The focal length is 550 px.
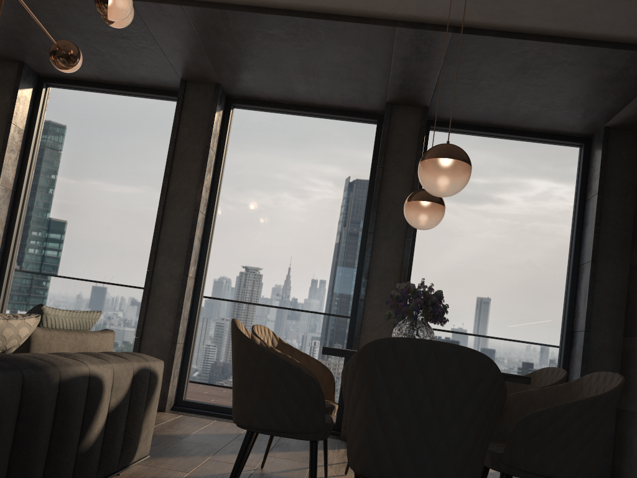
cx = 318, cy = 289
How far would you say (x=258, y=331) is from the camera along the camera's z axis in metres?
3.06

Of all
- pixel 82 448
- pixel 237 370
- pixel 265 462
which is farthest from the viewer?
pixel 265 462

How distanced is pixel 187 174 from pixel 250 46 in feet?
4.23

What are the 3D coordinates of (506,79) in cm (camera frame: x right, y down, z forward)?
(146, -163, 428)

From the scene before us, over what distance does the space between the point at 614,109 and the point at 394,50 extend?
1.92 meters

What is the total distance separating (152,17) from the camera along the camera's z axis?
4.11 metres

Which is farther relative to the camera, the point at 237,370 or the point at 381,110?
the point at 381,110

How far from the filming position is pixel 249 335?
8.68 feet

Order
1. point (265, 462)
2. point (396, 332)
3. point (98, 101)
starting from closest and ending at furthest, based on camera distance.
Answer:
point (396, 332)
point (265, 462)
point (98, 101)

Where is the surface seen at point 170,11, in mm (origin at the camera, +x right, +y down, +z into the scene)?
(-1077, -2024, 4003)

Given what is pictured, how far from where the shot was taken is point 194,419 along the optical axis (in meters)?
4.64

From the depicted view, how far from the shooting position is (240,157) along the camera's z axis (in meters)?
5.29

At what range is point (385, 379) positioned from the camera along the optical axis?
164cm

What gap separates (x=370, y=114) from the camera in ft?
17.1

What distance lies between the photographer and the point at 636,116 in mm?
4555

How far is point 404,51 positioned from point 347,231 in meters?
1.66

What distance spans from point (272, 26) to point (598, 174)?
302 cm

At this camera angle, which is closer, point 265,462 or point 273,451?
point 265,462

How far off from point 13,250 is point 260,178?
2.50 metres

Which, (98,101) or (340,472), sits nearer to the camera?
(340,472)

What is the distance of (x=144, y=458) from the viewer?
9.19 ft

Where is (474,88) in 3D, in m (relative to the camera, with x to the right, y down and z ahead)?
(1.28, -1.64, 4.48)

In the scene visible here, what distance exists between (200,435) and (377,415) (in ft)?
8.59
